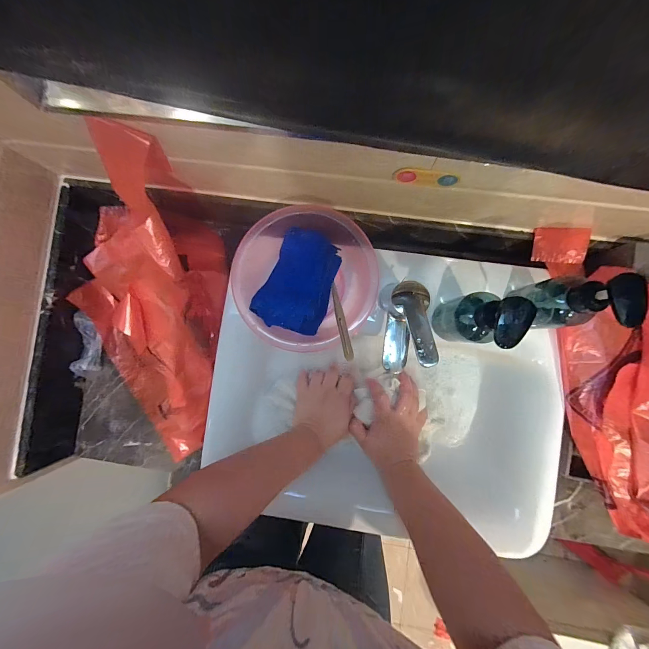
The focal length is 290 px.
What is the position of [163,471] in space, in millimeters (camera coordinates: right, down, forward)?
(-311, 283, 567)

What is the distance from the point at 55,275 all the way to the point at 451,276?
0.671 metres

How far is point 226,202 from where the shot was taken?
0.491 meters

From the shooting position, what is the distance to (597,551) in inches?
45.69

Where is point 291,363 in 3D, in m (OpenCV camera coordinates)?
(-0.060, 0.071, 0.532)

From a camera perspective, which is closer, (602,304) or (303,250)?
(602,304)

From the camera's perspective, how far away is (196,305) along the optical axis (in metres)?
0.486

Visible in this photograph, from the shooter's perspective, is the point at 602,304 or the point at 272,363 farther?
the point at 272,363

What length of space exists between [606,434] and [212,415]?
1.885 ft

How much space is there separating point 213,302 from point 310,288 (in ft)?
0.636

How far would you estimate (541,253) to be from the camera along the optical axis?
0.454 m

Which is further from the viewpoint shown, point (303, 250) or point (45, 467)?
point (45, 467)

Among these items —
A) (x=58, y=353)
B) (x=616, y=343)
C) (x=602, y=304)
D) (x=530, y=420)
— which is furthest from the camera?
(x=58, y=353)

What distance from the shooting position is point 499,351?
1.628 ft

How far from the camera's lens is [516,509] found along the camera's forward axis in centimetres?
45.1

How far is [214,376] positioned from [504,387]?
0.482 m

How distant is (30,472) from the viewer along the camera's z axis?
0.507m

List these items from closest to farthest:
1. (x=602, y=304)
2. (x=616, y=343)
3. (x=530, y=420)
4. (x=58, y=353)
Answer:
(x=602, y=304) → (x=616, y=343) → (x=530, y=420) → (x=58, y=353)

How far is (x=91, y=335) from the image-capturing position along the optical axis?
55.5cm

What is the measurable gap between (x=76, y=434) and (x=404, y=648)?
652 mm

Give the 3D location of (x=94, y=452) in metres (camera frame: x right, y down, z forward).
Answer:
(-0.456, 0.253, 0.582)

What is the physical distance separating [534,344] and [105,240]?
73.6cm

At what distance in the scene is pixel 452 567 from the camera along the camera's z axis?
14.02 inches
